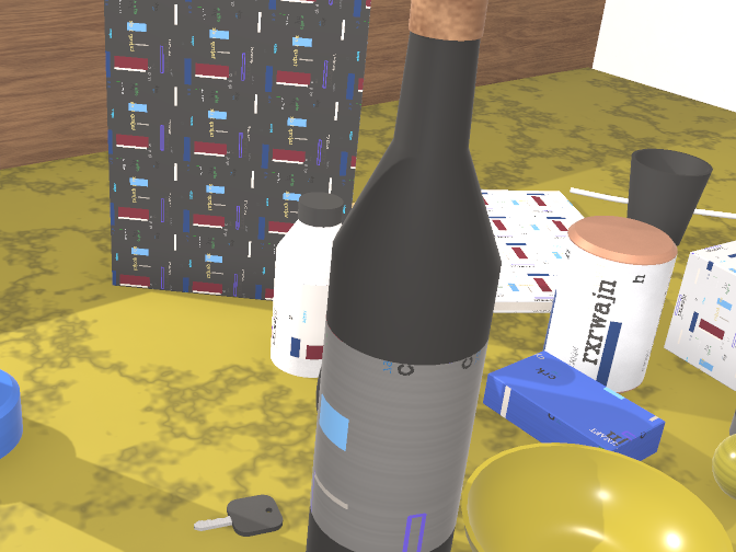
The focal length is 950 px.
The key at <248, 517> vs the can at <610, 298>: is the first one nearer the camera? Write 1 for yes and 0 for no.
1

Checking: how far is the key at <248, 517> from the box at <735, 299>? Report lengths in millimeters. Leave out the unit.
385

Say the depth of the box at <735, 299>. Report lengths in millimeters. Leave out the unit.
691

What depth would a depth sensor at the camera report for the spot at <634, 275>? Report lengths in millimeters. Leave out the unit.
637

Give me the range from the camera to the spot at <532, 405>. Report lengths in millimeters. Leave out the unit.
622

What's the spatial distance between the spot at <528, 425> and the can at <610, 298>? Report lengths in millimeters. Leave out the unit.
102

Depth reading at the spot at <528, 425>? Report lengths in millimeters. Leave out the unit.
629

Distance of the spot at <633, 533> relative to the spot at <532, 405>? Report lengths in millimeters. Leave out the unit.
111

